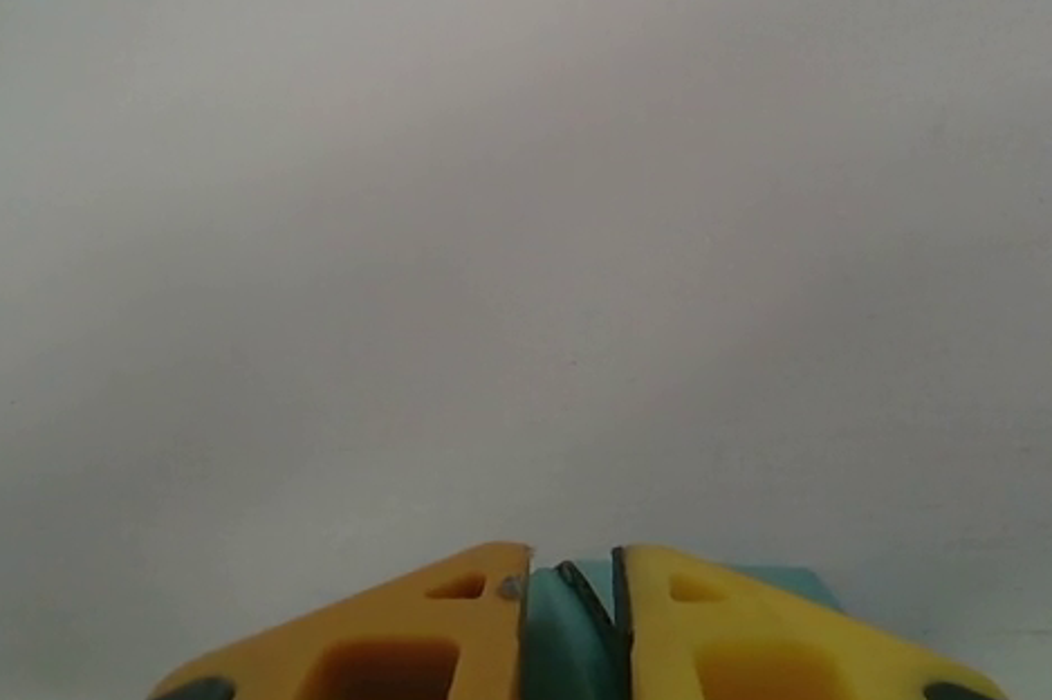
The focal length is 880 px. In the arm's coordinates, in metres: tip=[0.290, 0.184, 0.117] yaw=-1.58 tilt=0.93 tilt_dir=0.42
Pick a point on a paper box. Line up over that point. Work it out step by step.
Paper box: at (579, 683)
Going straight down, the gripper lands at: (588, 598)
Offset right in the image ≈ 0.004 m
Offset up in the image ≈ -0.008 m
Image right, in the arm's axes = (cos(yaw), sin(yaw)) = (cos(-1.58), sin(-1.58)) = (-0.009, -1.000)
Image up, in the arm's axes = (-sin(yaw), cos(yaw)) = (1.000, -0.009)
Move = offset right * image right + offset up * image up = 0.004 * (-0.009, -1.000) + (-0.008) * (1.000, -0.009) = (-0.008, -0.004) m
Target = tip + move = (0.290, 0.184) + (-0.008, -0.004) = (0.282, 0.180) m
Distance to move = sqrt((-0.008)^2 + (-0.004)^2) = 0.009 m
Lined up before the move (within 0.02 m)? 0.009 < 0.02, so yes
